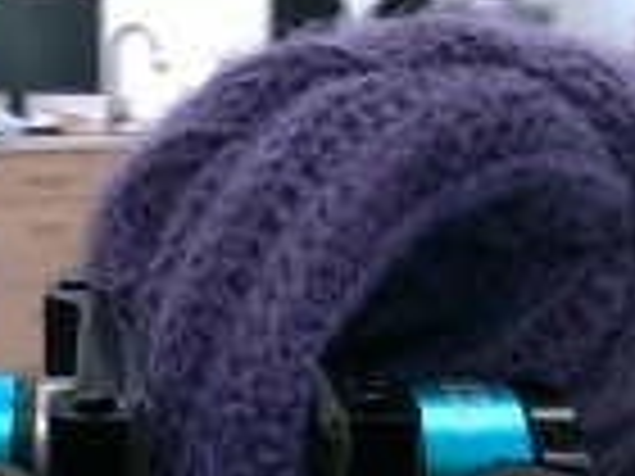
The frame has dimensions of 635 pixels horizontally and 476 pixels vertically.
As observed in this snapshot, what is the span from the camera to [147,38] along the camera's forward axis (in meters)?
4.08

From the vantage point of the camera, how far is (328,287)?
0.286 ft

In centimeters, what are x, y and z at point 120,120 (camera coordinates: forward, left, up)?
(385.5, 78.0, 46.7)

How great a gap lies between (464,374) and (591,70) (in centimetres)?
3.1

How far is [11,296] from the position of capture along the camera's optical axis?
305.4 centimetres

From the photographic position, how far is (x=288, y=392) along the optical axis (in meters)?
0.09

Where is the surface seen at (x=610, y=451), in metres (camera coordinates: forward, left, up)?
(0.104, -0.028, -0.021)

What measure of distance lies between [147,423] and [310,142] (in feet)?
0.09

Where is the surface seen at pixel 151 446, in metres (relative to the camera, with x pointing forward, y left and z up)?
(0.086, 0.015, -0.019)

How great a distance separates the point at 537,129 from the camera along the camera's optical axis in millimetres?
95

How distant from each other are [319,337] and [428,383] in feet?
0.04

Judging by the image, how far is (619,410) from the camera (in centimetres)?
10.4

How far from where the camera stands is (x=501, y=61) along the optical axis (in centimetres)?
9.9

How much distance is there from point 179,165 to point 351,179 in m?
0.02

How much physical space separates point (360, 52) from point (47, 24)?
11.995ft

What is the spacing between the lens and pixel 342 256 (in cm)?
8.7

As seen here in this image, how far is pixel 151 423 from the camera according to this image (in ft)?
0.28
